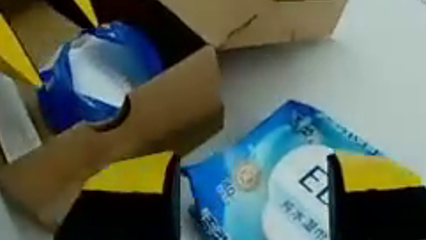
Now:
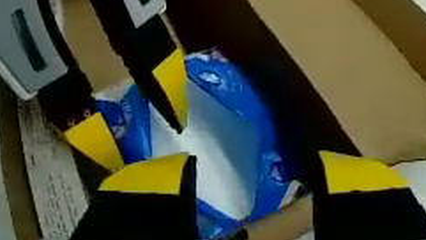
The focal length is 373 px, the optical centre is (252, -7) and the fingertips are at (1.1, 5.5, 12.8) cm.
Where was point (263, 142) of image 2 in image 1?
[153, 65]
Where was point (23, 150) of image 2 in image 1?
out of view
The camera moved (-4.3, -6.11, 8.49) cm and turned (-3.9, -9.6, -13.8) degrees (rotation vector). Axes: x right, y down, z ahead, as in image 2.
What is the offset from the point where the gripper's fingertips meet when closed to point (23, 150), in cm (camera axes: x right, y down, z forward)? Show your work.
Match in image 1: out of view, so can't triangulate
Depth ~ 15.4 cm
Right of the camera ~ -11.8 cm
Down from the camera ~ 8.2 cm
From the fingertips = (right, down, depth) - fingertips = (-11.8, 8.2, 15.4) - (1.1, 5.5, 12.8) = (-12.9, 2.7, 2.6) cm
Between the fingers? no
